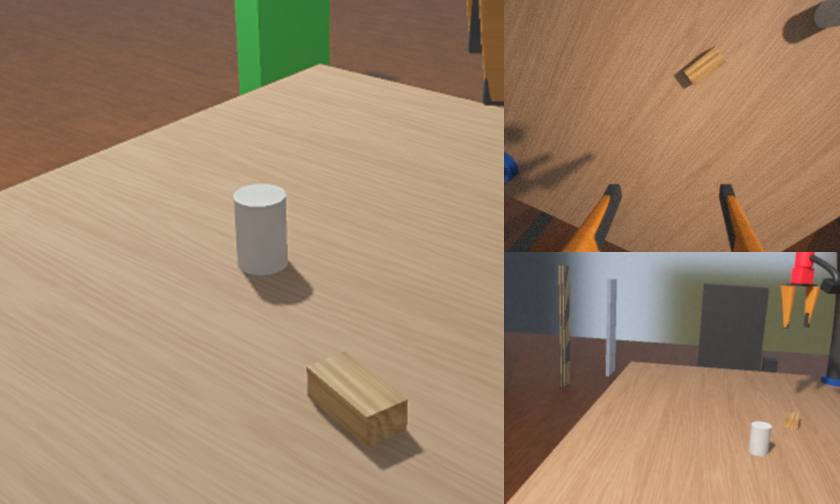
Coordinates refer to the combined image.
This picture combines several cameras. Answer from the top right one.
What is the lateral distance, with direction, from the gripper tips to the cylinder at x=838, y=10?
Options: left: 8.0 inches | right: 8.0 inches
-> right: 8.0 inches
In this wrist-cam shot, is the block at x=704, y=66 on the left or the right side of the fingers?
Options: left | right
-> right
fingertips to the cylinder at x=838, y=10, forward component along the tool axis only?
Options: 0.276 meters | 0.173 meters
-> 0.173 meters
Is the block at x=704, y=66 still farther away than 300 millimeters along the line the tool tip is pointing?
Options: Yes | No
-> No
